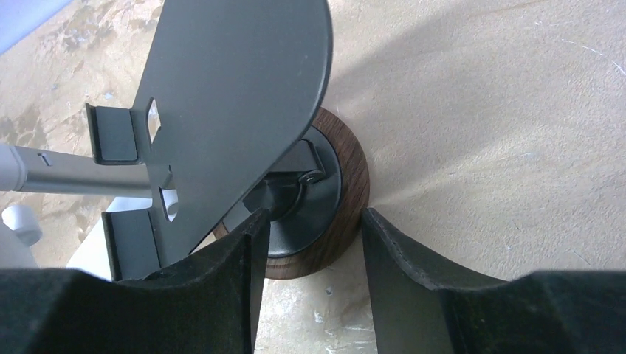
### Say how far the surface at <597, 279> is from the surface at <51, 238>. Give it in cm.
30.8 cm

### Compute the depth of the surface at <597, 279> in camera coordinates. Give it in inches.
1.3 in

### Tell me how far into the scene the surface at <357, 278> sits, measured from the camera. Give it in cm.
15.1 cm

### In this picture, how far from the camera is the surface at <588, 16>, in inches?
5.2 in

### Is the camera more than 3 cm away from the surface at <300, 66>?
Yes

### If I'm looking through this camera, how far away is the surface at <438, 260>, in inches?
3.4 in

